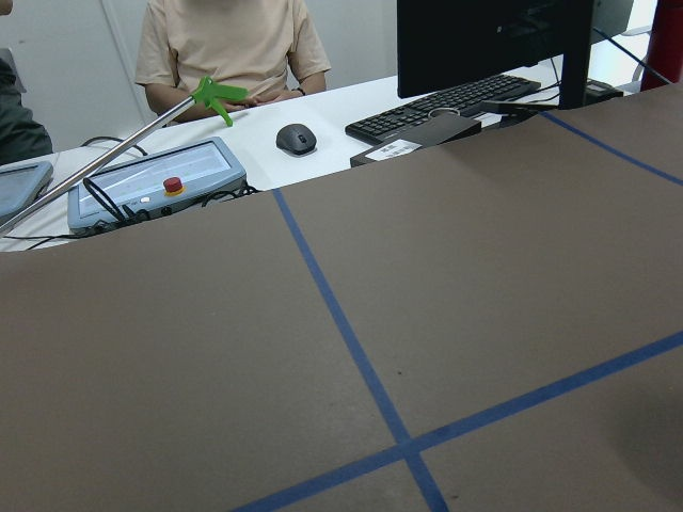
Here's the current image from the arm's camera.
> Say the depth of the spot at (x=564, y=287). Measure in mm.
Around 410 millimeters.
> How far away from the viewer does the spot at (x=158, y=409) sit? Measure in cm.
Depth: 36 centimeters.
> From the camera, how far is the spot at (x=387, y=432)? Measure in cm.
It's 32 centimeters away.
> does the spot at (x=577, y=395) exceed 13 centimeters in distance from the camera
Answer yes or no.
Yes
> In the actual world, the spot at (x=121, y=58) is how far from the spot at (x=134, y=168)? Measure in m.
About 1.45 meters.
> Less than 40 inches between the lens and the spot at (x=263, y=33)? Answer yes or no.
No
